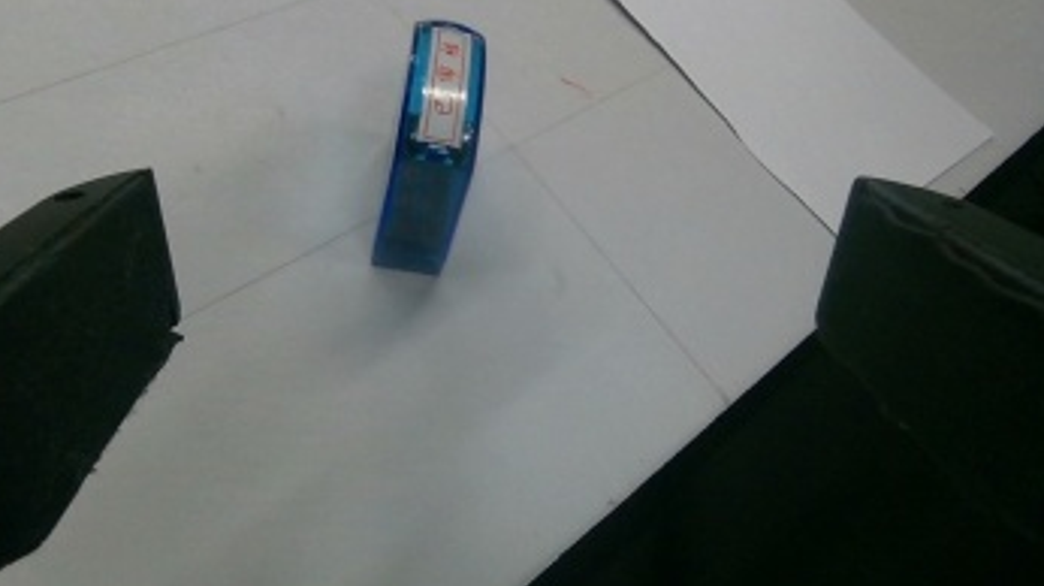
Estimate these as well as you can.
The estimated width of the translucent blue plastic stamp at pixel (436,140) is 1.8 centimeters.
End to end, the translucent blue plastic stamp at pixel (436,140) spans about 6.8 centimeters.
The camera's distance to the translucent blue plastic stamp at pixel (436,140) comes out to 15.2 centimeters.
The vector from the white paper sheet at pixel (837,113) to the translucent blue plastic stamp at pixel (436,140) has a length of 19.8 centimeters.
